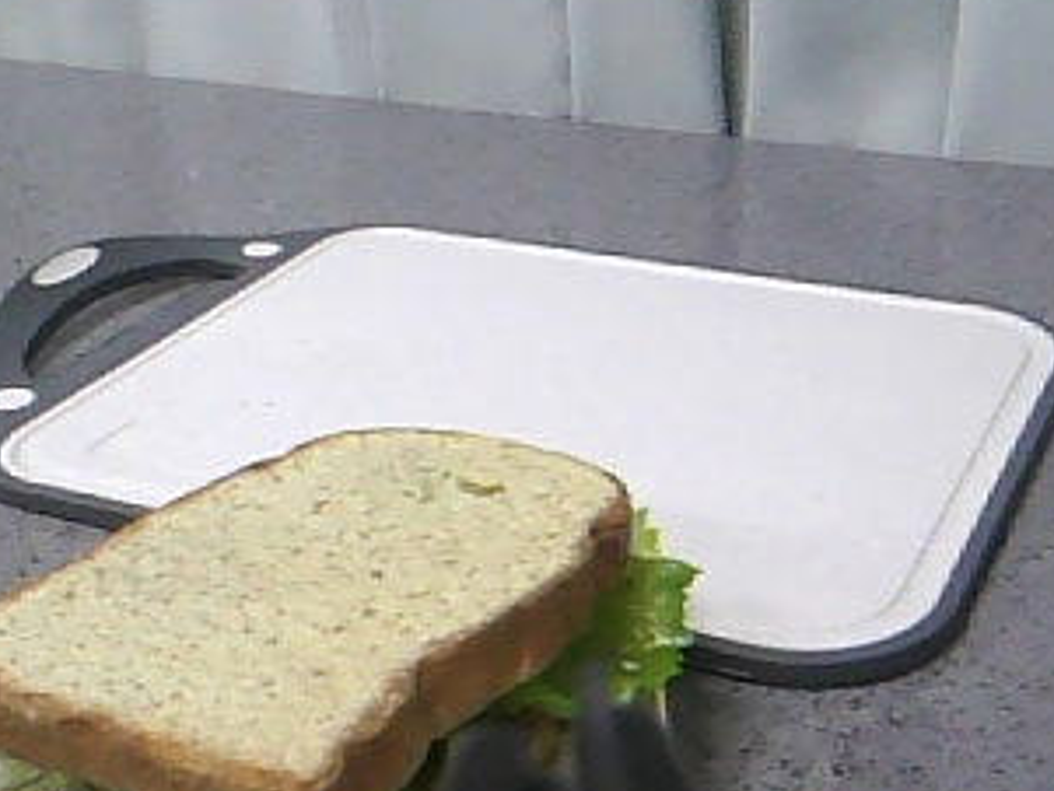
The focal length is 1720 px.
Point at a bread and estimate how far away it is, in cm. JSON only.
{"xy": [257, 652], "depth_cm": 34.6}
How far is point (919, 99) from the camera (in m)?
0.816
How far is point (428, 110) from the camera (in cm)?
91.3
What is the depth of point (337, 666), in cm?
33.8
